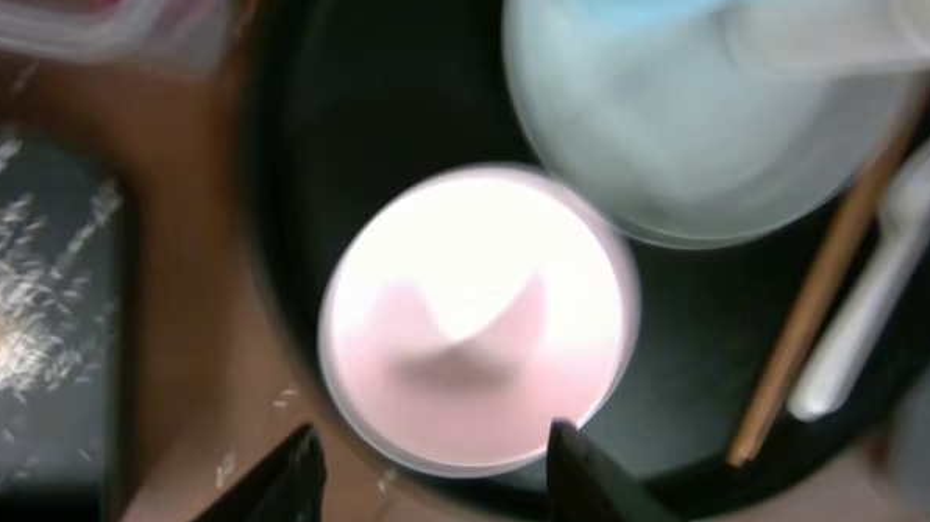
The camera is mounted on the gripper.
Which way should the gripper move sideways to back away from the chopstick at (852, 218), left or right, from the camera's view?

left

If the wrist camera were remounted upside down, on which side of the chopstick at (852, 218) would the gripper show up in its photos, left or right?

right

